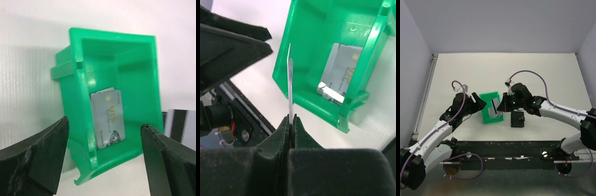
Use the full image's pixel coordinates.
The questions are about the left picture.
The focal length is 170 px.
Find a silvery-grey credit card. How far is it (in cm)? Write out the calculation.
Pixel: (109, 117)
Endpoints: (104, 89), (112, 144)
Span in the image = sqrt((112 - 104)**2 + (144 - 89)**2) = 56 px
Real span ~ 9.0 cm
Depth = focal length * real span / span in the image = 170 * 9.0 / 56 = 27.3 cm
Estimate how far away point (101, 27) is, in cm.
26.4
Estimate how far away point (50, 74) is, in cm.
22.0
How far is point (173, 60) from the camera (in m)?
0.382
